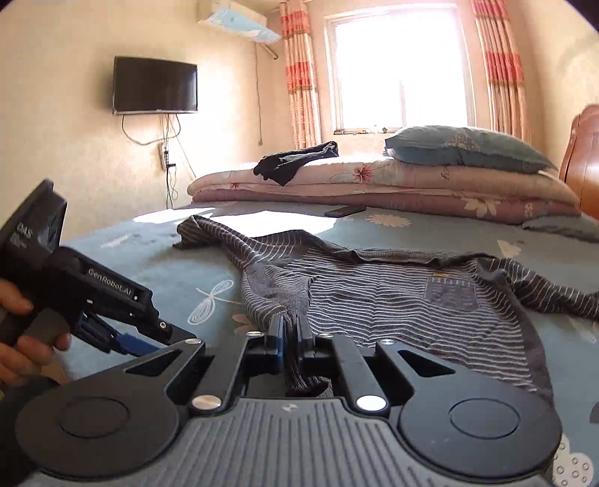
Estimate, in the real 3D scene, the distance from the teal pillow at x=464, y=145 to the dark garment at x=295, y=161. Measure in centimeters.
68.2
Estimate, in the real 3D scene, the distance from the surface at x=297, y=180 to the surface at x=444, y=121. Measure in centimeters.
187.1
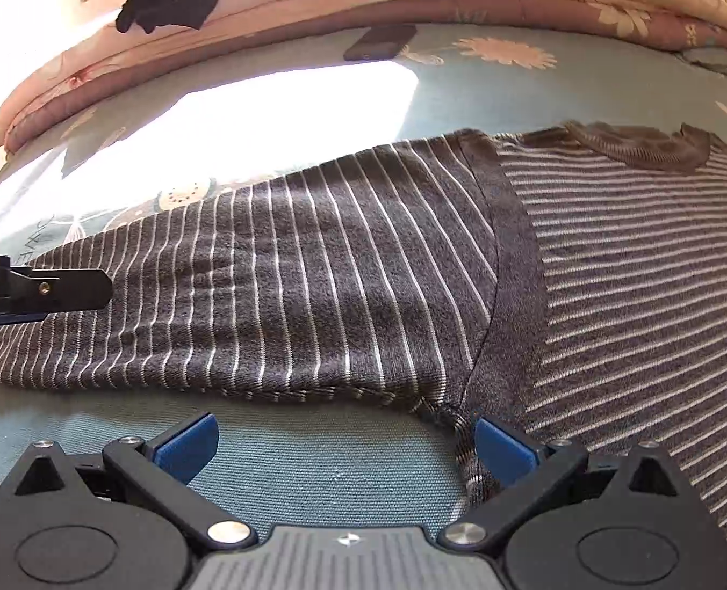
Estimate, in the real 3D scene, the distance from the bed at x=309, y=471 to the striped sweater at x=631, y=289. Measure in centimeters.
21.5
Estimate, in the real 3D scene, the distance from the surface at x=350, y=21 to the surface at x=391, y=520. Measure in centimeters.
74.6
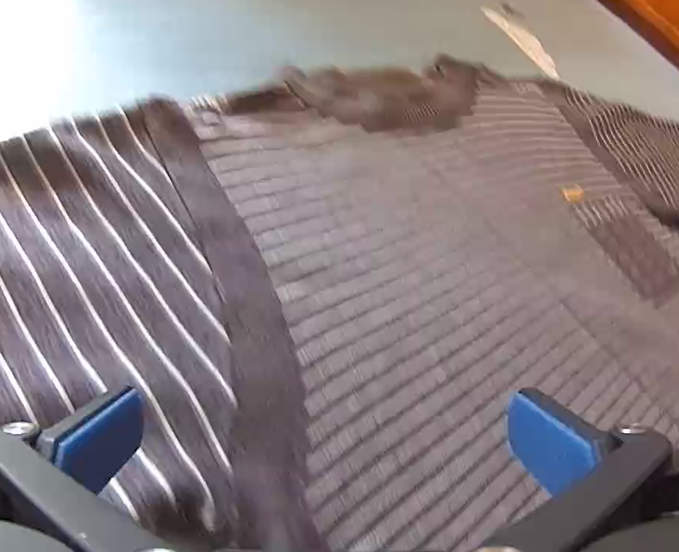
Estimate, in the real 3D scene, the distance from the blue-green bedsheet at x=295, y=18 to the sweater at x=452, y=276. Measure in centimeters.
27.8
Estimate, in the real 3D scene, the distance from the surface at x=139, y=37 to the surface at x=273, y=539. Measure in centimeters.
33.6
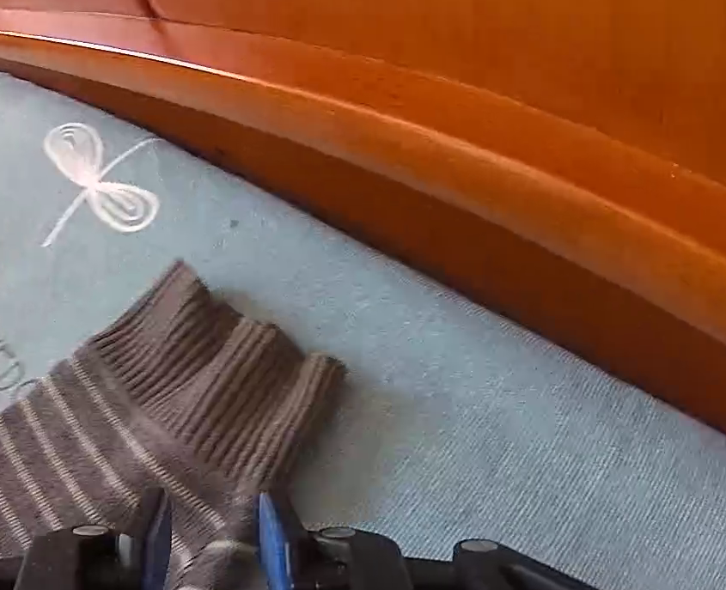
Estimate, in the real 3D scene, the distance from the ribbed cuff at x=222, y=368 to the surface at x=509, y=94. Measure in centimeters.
12.2
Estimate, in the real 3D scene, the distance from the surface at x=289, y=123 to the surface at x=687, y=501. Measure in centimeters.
16.8
